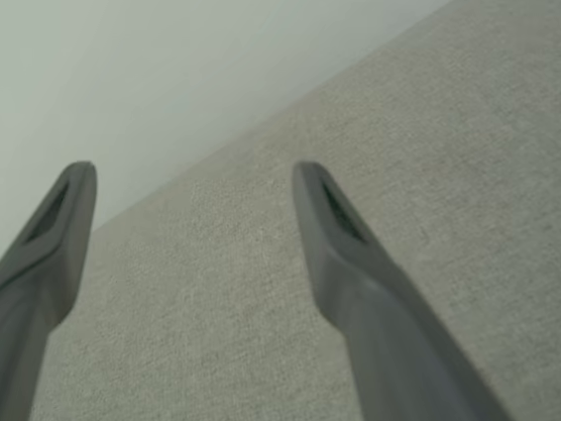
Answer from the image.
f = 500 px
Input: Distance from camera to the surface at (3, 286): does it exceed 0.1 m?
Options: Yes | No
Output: No
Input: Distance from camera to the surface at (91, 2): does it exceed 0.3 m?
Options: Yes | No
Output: Yes
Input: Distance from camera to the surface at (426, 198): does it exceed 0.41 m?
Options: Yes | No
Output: No
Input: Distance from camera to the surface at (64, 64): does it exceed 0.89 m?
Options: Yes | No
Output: No
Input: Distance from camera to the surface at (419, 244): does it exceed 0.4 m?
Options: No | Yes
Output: No
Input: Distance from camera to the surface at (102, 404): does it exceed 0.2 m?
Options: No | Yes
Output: Yes
